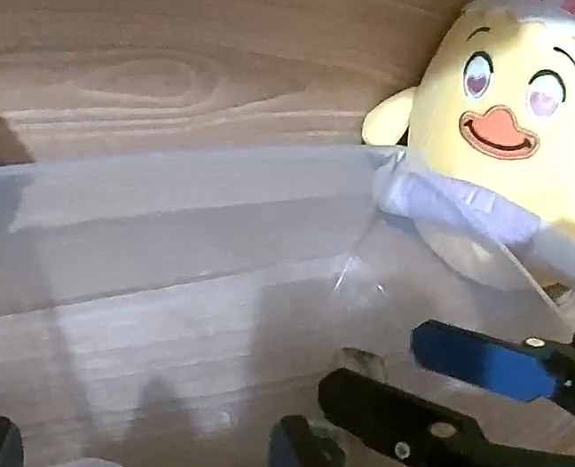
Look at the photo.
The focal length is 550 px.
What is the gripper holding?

The gripper doesn't appear to be holding anything.

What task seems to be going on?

The gripper seems to be reaching into a clear plastic container, perhaps to pick something up or put something in.

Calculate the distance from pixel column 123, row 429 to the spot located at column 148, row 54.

19 centimetres

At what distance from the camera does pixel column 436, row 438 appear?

13 centimetres

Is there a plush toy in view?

Yes, a yellow plush toy is at the top right.

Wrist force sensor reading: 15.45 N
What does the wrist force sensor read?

15.45 N

